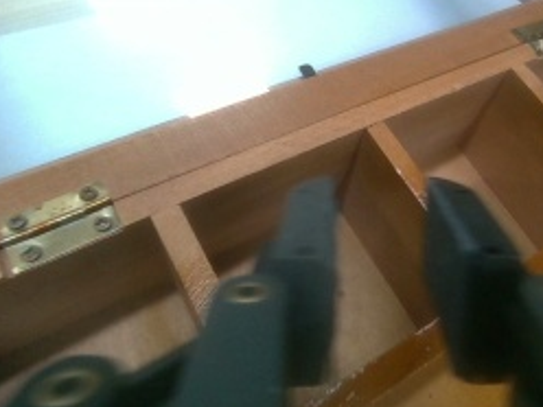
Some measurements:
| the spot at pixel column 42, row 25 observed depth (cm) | 21.4 |
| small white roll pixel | Small white roll not found |
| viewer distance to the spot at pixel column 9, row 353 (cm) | 14.6 |
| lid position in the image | column 198, row 25 |
